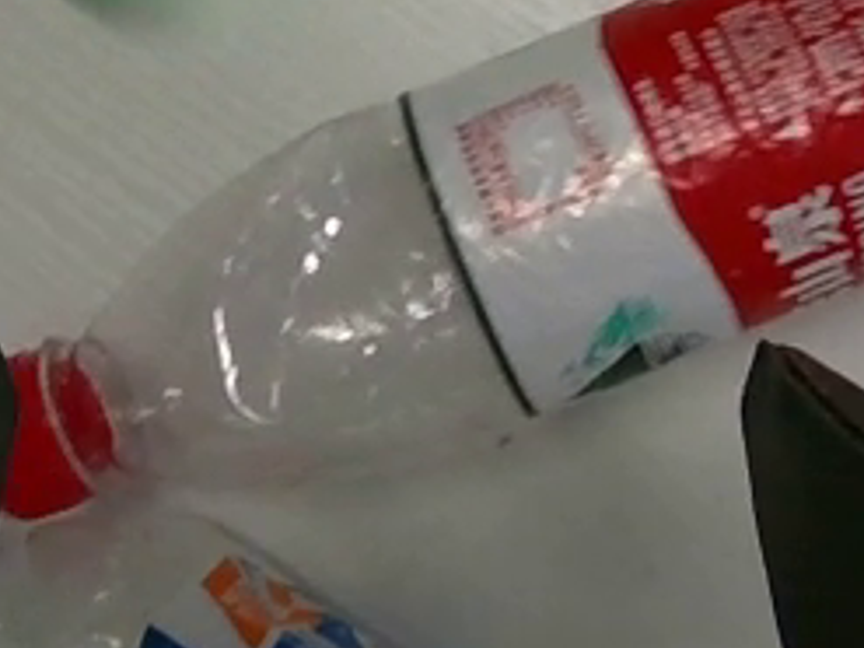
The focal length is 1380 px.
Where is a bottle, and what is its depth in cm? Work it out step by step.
Pixel: (491, 246)
Endpoints: (511, 55), (640, 369)
Span in pixels = √((640 − 511)² + (369 − 55)²) = 339 px
Actual span ≈ 5.9 cm
Distance = focal length × actual span ÷ span in pixels = 1380 × 5.9 ÷ 339 = 24.0 cm
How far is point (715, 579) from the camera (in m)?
0.29
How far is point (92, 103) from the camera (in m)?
0.30
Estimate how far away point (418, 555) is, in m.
0.29
